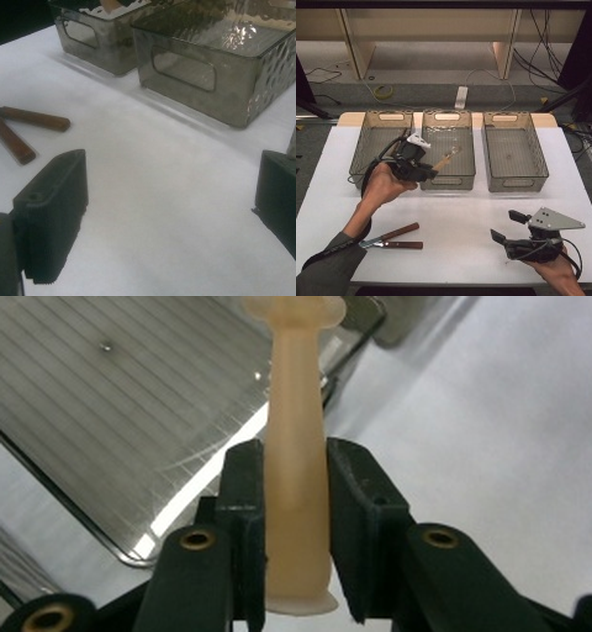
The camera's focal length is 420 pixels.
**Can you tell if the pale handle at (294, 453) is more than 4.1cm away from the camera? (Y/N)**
Y.

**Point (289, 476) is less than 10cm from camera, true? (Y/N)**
Y.

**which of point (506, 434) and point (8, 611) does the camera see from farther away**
Point (506, 434) is deeper.

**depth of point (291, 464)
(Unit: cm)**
Roughly 8.2cm.

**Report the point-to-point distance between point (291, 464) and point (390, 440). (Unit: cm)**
Roughly 17.9cm in a straight line.

